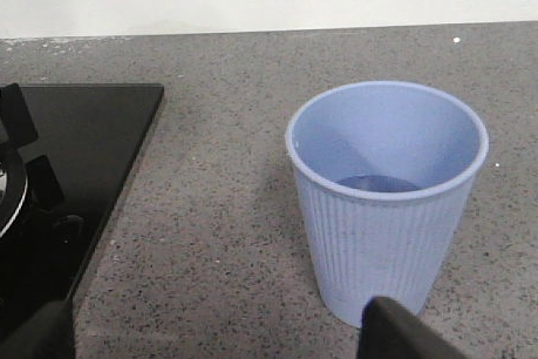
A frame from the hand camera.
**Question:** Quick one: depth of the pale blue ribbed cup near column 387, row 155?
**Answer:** 288 millimetres

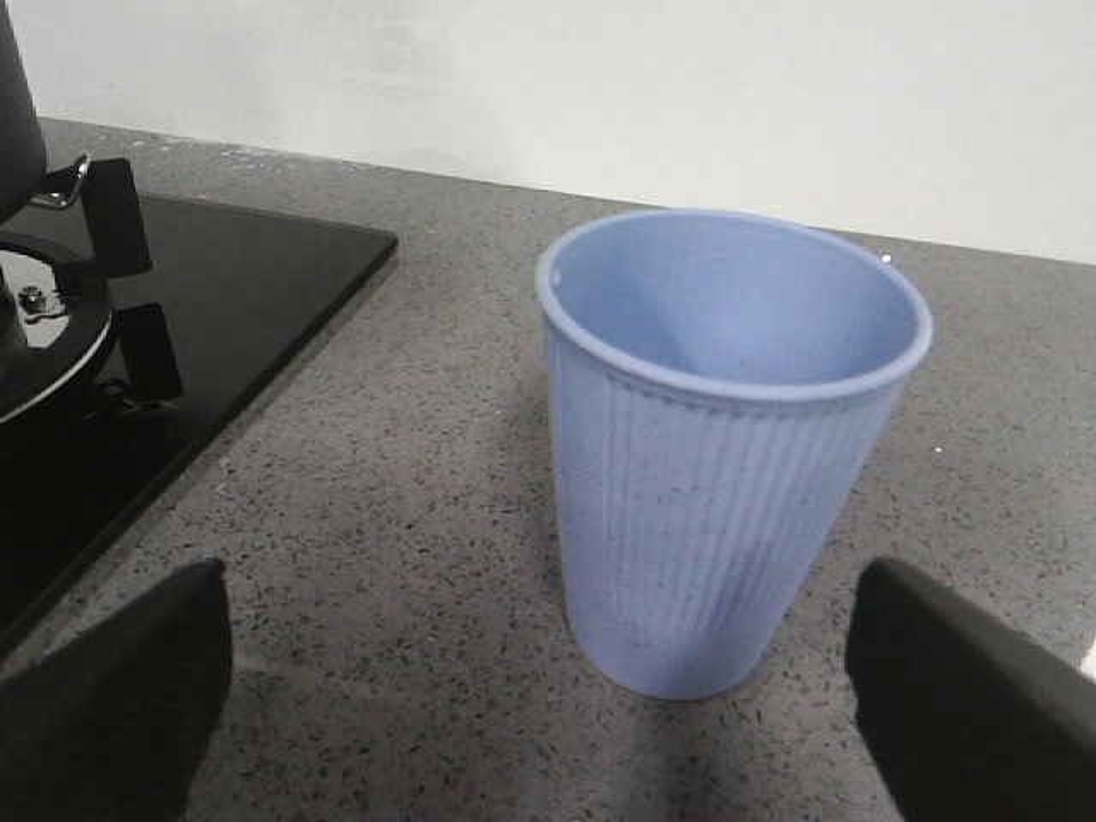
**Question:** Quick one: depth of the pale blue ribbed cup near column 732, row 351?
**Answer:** 222 millimetres

